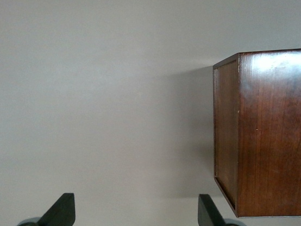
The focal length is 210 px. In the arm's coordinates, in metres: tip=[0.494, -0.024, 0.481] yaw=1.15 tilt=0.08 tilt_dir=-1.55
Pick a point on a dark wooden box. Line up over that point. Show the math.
Dark wooden box: pixel (270, 131)
Going straight down, the gripper lands at: (157, 126)
Offset right in the image: about 0.232 m
Offset up in the image: about 0.015 m, after correcting for the viewing angle (in raw pixels, the point is below the landing spot)
Image right, in the arm's axes = (cos(yaw), sin(yaw)) = (cos(1.15), sin(1.15)) = (0.408, 0.913)
Image up, in the arm's axes = (-sin(yaw), cos(yaw)) = (-0.913, 0.408)
Move = offset right * image right + offset up * image up = 0.232 * (0.408, 0.913) + 0.015 * (-0.913, 0.408) = (0.081, 0.218) m
Goal = tip + move = (0.494, -0.024) + (0.081, 0.218) = (0.575, 0.194) m
Length of the move = sqrt(0.081^2 + 0.218^2) = 0.233 m
Lined up to begin with (within 0.02 m)? 0.233 >= 0.02, so no
